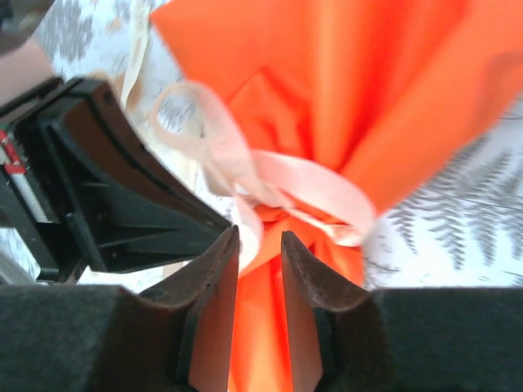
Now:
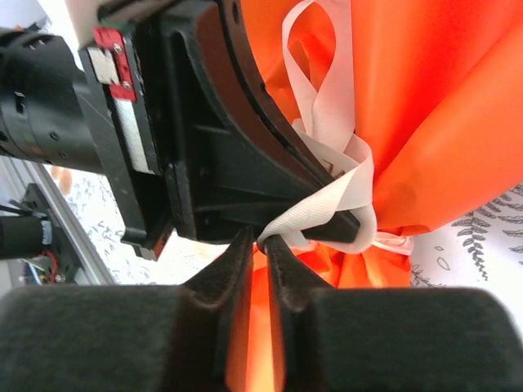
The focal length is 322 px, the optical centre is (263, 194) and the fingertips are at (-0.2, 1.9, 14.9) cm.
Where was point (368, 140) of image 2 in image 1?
[326, 149]
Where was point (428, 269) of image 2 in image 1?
[375, 254]
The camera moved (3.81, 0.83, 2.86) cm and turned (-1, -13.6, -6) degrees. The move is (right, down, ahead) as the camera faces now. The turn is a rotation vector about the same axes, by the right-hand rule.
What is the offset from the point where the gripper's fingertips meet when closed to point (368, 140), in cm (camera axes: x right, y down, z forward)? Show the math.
Match in image 1: (326, 149)
Lens distortion: small
Without the rotation = (326, 149) rotated by (1, 13.6, 6) degrees = (416, 151)
Shift in x = 416 - 368 = 48 px
Pixels from centre = 416 - 263 = 153 px
Depth = (focal length * move right - pixels from centre * move ahead) / shift = (322 * 3.81 - 153 * 2.86) / 48 = (1226.82 - 437.58) / 48 = 789.24 / 48 = 16.4 cm
Right of the camera = (x - centre x) * depth / focal length = (368 - 263) * 16.4 / 322 = 5.3 cm
Down from the camera = (y - centre y) * depth / focal length = (140 - 194) * 16.4 / 322 = -2.8 cm
Offset = (right, down, depth) - fingertips = (5.3, -2.8, 16.4) - (-0.2, 1.9, 14.9) = (5.5, -4.7, 1.5) cm
Between the fingers? no
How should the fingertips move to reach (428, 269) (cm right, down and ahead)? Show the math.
Match in image 1: (375, 254)
Lens distortion: small
Without the rotation = (375, 254) rotated by (1, 13.6, 6) degrees = (462, 272)
Shift in x = 462 - 428 = 34 px
Pixels from centre = 462 - 263 = 199 px
Depth = (focal length * move right - pixels from centre * move ahead) / shift = (322 * 3.81 - 199 * 2.86) / 34 = (1226.82 - 569.14) / 34 = 657.68 / 34 = 19.3 cm
Right of the camera ~ 10.0 cm
Down from the camera ~ 4.6 cm
Offset = (right, down, depth) - fingertips = (10.0, 4.6, 19.3) - (-0.2, 1.9, 14.9) = (10.2, 2.7, 4.4) cm
Between the fingers? no
